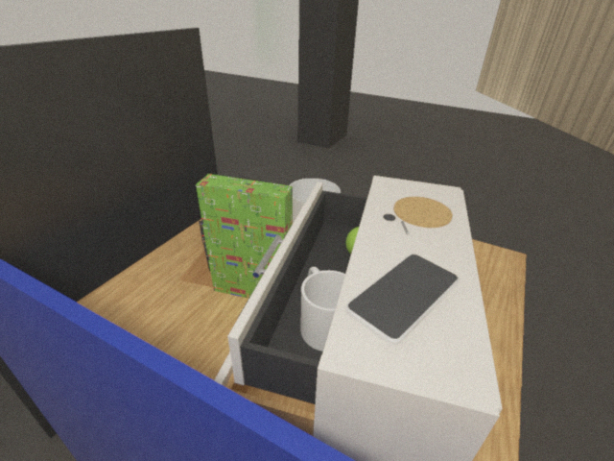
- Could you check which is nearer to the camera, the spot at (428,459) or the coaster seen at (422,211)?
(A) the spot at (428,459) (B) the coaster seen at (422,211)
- A
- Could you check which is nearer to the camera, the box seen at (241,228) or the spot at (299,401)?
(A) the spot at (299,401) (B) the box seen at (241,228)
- A
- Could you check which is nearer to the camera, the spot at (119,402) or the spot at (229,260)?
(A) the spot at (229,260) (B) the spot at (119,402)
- B
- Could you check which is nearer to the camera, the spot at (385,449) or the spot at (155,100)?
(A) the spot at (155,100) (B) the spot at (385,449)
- B
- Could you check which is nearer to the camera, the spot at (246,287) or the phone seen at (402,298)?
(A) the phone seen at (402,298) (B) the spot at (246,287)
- A
